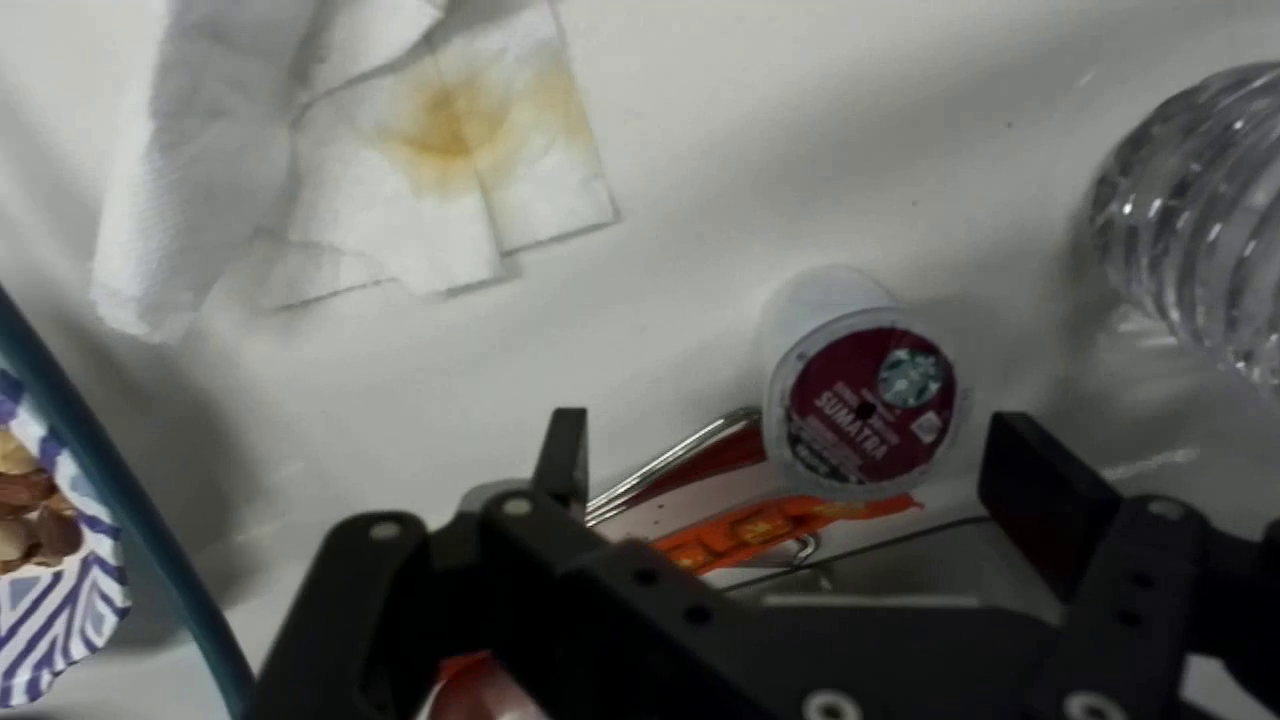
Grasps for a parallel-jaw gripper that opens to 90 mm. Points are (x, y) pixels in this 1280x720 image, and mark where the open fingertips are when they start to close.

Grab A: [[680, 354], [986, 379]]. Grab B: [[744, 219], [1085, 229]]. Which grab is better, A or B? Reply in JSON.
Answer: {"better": "A", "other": "slips"}

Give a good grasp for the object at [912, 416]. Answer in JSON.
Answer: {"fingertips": [[714, 405], [965, 299]]}

